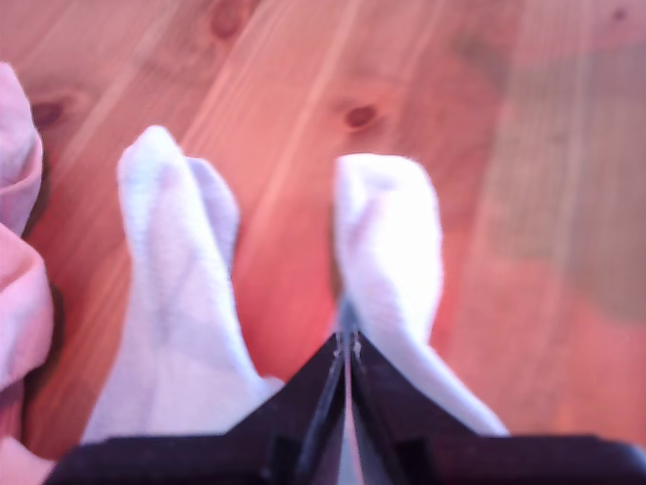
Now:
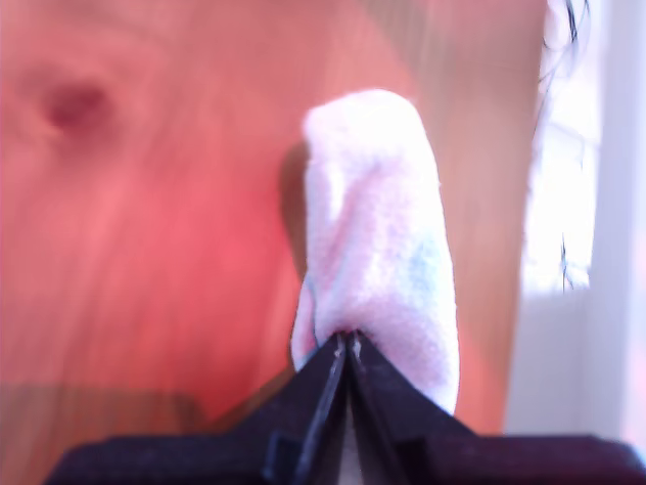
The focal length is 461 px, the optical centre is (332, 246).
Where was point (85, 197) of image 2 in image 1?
hidden
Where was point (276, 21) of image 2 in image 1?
[474, 73]
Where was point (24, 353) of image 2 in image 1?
[330, 237]
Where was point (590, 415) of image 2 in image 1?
out of view
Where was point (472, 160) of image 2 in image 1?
[623, 154]
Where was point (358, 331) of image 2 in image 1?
moved
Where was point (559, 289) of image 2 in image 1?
out of view
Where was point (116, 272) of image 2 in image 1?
hidden
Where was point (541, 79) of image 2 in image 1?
out of view
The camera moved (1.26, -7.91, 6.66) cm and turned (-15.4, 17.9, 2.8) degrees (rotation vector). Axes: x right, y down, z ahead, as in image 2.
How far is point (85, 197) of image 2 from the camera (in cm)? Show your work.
In image 1: hidden, so can't triangulate
Depth by eye ≈ 12.1 cm
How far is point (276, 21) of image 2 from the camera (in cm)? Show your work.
In image 1: (474, 73)
Lens distortion: small
Without the rotation = (474, 73) rotated by (15.4, -17.9, -2.8) degrees = (322, -81)
Shift in y = -81 − 21 = -102 px
Pixels from centre = -81 − 246 = -327 px
Depth = (focal length × move down − pixels from centre × move ahead) / shift = (461 × (-7.91) − (-327) × 6.66) / (-102) = (-3646.51 − (-2177.82)) / (-102) = -1468.69 / (-102) = 14.4 cm
